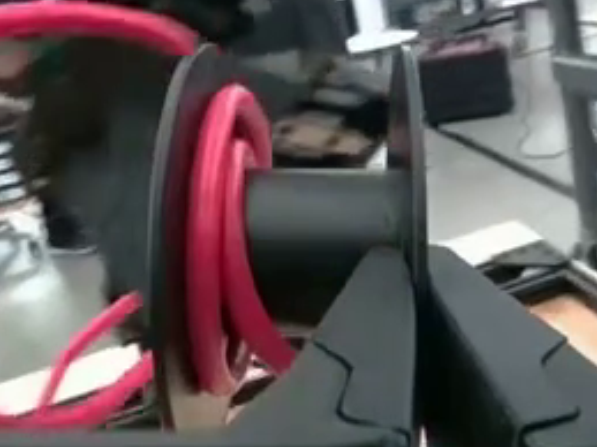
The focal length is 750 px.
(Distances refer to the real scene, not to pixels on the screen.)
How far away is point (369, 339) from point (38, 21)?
0.137m

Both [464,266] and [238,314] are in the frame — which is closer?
[464,266]

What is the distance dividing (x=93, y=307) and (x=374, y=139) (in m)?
2.764

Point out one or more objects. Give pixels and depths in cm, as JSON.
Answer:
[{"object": "black spool", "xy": [298, 231], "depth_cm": 12.3}]

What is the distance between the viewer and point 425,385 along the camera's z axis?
0.305 feet

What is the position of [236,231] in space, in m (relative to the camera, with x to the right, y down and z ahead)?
(-0.010, 0.001, 0.121)

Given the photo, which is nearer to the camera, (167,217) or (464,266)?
(464,266)

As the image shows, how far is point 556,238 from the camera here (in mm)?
2567

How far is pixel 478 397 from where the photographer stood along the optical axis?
0.245 feet

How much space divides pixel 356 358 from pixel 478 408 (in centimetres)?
1.5

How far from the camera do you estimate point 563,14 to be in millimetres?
1965

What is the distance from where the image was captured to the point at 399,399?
6.4 centimetres

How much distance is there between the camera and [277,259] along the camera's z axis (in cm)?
12.5

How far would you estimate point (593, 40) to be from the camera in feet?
6.560

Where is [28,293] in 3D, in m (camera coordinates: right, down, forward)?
(-1.116, 0.284, 3.207)

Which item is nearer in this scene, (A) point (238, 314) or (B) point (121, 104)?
(A) point (238, 314)

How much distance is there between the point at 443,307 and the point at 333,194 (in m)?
0.043

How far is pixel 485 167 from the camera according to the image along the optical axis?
3398 millimetres
